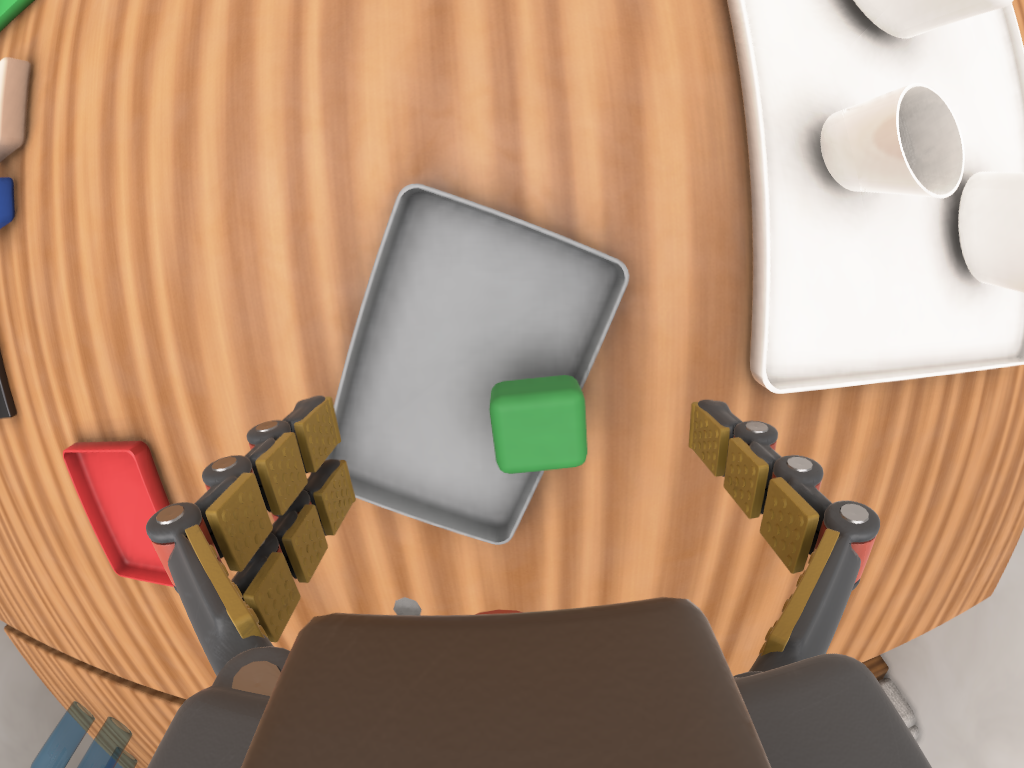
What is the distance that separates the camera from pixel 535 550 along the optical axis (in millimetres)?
370

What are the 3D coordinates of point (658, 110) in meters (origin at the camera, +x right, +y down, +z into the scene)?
(0.098, -0.183, 0.266)

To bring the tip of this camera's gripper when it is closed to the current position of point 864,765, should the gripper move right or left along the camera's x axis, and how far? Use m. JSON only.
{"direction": "right", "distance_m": 0.033}

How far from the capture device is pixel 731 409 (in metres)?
0.33

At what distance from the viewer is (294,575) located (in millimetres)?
128

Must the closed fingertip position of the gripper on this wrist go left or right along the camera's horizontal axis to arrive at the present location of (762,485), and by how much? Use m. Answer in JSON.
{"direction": "right", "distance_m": 0.069}

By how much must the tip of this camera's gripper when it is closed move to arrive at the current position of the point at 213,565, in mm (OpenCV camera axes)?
(-57, 14, -97)

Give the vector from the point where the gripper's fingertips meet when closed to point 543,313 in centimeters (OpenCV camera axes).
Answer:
(1.9, -6.7, 13.9)

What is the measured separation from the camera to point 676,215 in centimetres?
28.9

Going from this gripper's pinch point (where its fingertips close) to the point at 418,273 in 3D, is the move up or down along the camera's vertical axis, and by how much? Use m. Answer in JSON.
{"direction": "up", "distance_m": 0.093}

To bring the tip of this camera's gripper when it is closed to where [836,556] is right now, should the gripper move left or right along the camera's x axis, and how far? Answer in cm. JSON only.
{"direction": "right", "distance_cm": 6.6}

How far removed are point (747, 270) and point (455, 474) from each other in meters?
0.26

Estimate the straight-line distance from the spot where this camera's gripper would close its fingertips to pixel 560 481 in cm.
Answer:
19.3

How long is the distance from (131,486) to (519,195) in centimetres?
45.2

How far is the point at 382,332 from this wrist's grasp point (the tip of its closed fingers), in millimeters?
177

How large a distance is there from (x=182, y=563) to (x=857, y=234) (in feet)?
1.40

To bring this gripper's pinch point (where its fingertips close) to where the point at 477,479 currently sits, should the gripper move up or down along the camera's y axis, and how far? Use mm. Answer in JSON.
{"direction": "down", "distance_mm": 51}

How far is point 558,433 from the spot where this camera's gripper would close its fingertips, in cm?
9.9

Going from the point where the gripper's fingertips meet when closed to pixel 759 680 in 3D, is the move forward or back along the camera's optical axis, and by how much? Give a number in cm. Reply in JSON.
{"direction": "back", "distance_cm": 12.7}

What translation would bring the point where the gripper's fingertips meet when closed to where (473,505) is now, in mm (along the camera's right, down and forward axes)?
(-31, 74, 185)
